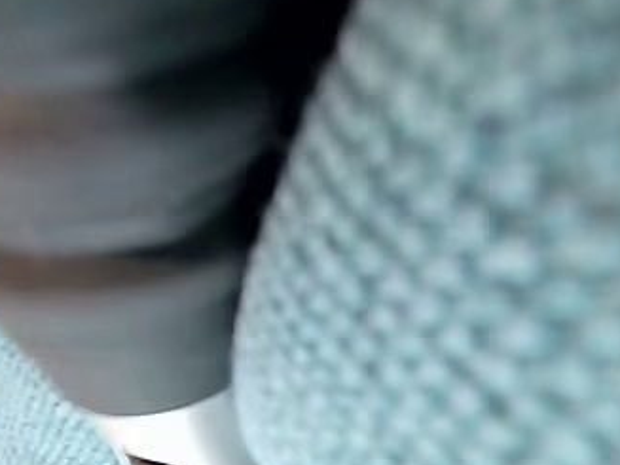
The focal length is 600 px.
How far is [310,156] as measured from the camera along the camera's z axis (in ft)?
0.245

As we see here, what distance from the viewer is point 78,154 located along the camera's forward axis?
7.3 cm

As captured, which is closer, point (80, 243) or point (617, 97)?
point (617, 97)

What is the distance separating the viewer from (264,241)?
3.25 inches

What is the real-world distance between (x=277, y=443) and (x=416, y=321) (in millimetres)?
33

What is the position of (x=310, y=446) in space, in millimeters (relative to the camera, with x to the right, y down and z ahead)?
(0, 30, 79)

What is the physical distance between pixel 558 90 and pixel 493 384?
2.8cm

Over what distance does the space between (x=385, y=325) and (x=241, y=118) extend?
0.099 ft

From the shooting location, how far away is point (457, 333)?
60 mm

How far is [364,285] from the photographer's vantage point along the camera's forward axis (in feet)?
0.227

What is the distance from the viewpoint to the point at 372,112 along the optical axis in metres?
0.066

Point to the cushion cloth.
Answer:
[615, 329]

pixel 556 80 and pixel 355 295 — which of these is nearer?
pixel 556 80

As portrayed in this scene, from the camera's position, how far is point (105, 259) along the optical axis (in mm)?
83

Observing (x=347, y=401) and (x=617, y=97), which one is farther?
(x=347, y=401)

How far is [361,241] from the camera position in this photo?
6.9cm

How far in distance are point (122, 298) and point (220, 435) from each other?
0.102ft

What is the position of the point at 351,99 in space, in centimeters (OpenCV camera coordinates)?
(0.5, -1.4, 6.8)
